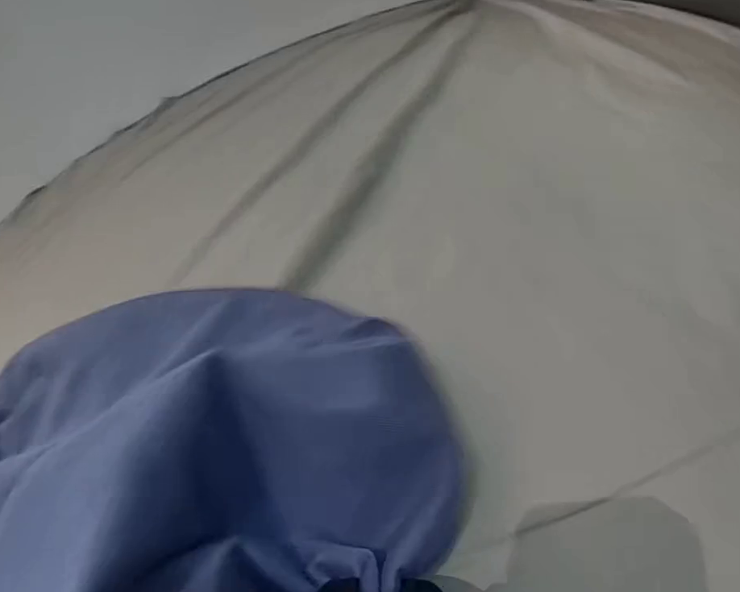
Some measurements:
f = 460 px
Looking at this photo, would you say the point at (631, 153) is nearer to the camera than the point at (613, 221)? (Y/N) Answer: N
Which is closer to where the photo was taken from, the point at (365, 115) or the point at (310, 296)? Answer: point at (310, 296)
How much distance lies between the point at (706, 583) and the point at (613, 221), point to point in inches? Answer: 5.4
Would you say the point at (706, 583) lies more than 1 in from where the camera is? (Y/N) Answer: Y
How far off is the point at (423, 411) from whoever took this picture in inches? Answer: 5.0
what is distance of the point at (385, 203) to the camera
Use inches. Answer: 9.1
